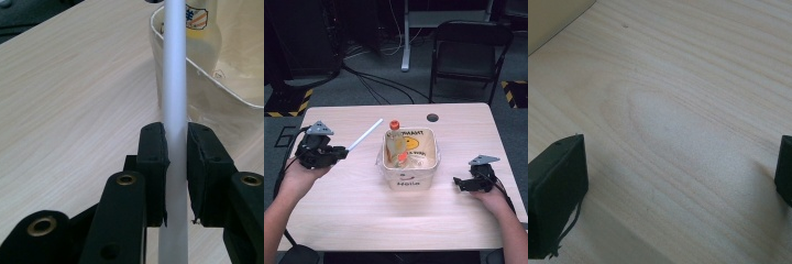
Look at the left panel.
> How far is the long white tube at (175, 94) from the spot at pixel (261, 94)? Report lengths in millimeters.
~217 mm
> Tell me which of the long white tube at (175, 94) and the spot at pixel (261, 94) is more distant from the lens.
the spot at pixel (261, 94)
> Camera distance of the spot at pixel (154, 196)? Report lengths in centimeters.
~8.1 cm
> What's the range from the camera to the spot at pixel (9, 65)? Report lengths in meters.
~0.429 m
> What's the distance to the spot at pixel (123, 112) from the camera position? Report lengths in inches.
~14.4 in
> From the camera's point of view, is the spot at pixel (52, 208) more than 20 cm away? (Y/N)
Y
